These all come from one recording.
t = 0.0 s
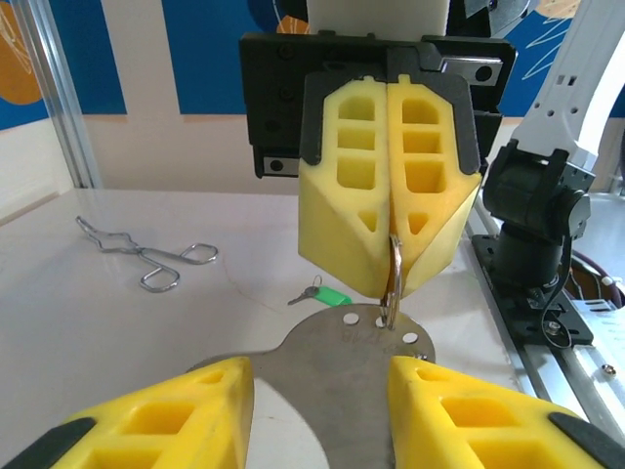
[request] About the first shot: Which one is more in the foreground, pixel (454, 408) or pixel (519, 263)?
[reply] pixel (454, 408)
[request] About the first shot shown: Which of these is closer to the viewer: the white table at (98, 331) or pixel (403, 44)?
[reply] pixel (403, 44)
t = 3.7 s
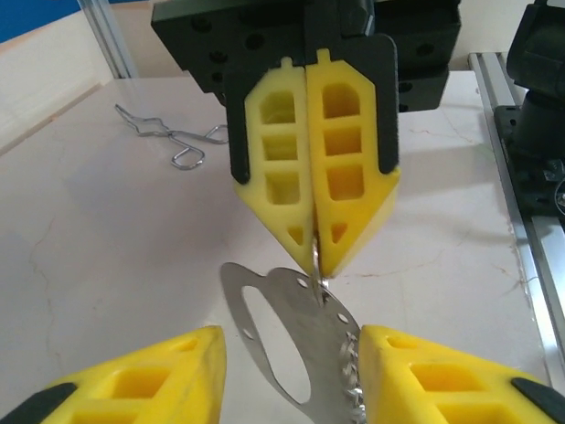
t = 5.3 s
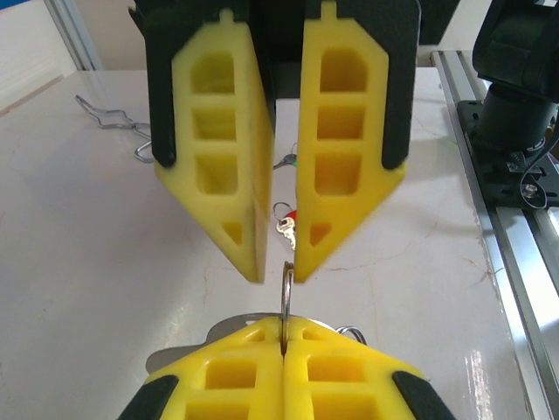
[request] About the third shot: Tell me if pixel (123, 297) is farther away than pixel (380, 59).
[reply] yes
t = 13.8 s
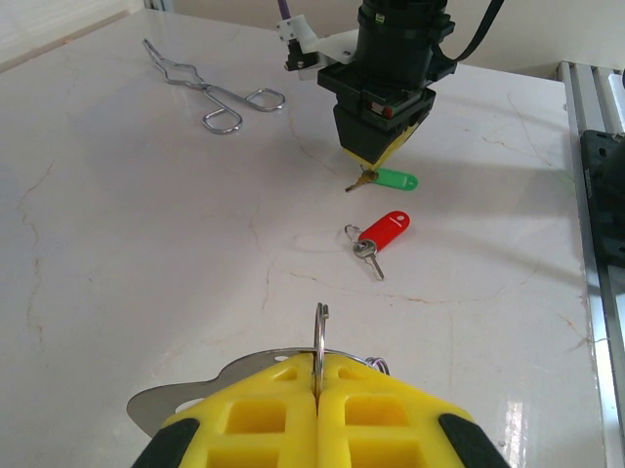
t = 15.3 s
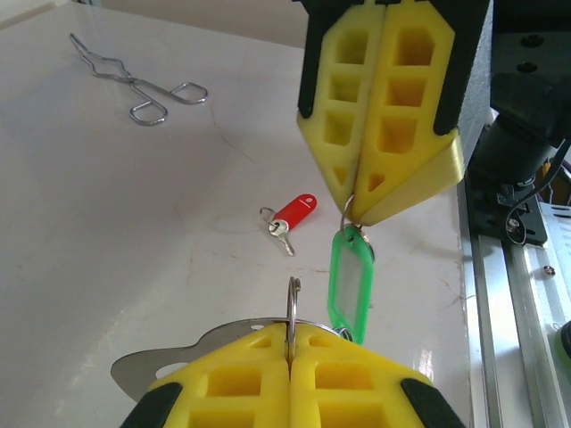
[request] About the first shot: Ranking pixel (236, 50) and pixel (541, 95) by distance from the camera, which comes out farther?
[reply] pixel (236, 50)
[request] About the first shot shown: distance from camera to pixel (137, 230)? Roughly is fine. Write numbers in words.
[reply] twenty-three inches
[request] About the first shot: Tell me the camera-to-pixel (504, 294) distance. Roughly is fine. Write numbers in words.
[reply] sixteen inches
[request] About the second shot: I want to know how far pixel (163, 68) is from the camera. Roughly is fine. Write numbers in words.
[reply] thirty-two inches
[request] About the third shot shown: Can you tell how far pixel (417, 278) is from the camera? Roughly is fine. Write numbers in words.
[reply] ten inches
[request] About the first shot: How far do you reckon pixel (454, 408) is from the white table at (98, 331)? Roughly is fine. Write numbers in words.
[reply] fifteen inches
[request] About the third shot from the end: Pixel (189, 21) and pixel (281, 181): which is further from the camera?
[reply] pixel (281, 181)
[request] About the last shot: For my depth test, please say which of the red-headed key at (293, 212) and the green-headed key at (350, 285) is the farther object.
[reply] the red-headed key
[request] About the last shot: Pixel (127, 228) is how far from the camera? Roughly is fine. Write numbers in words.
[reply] twelve inches
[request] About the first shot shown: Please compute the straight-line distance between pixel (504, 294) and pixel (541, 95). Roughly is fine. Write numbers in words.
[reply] eight inches
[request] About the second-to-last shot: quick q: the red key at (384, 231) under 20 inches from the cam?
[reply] yes
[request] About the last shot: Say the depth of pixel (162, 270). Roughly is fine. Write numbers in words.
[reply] eleven inches
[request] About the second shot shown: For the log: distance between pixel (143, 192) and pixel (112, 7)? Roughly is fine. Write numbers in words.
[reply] twenty-one inches
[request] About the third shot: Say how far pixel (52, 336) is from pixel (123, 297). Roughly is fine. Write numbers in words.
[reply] two inches
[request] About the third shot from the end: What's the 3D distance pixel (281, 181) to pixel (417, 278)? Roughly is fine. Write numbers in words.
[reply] seven inches
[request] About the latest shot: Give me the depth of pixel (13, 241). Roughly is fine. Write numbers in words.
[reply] eleven inches
